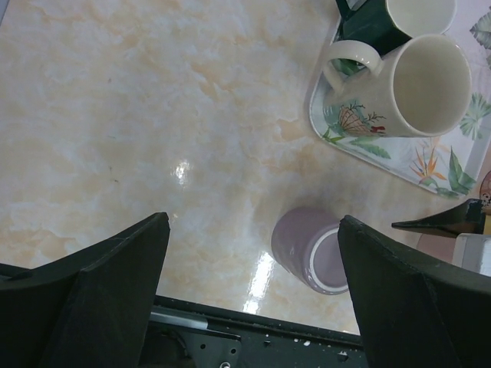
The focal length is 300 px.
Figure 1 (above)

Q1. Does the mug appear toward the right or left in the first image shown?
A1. right

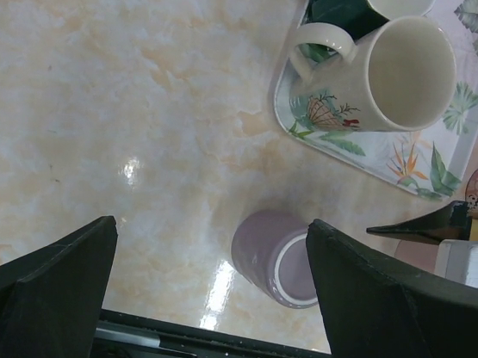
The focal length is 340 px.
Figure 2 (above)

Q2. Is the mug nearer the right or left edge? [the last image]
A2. right

